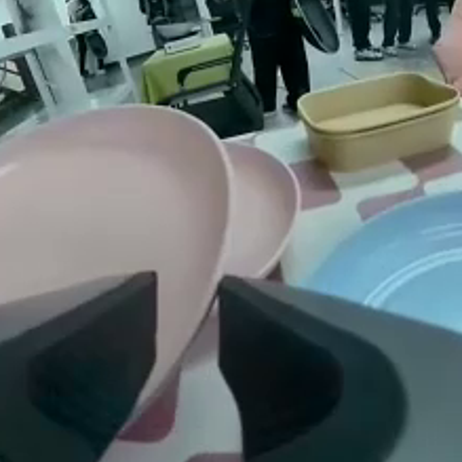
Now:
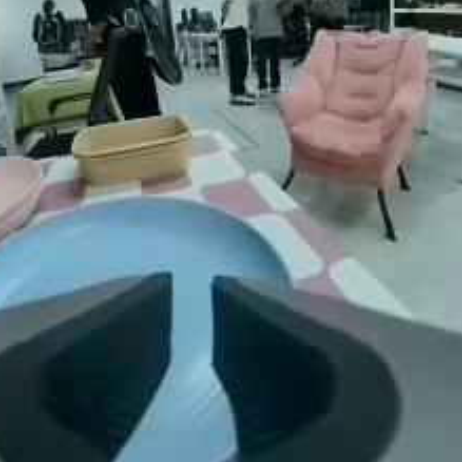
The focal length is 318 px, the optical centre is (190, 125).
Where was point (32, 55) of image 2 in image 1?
[143, 29]
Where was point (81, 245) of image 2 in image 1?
[402, 264]
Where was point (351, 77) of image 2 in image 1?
out of view
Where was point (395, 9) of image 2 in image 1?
out of view
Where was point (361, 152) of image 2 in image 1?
out of view
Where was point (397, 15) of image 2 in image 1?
out of view
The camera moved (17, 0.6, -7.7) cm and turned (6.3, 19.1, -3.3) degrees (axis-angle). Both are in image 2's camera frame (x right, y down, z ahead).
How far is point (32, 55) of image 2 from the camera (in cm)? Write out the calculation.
Match in image 1: (143, 29)
Lens distortion: too large to triangulate
Estimated depth: about 503.6 cm
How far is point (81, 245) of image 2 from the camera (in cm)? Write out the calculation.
Match in image 1: (402, 264)
Lens distortion: too large to triangulate
Estimated depth: about 27.6 cm
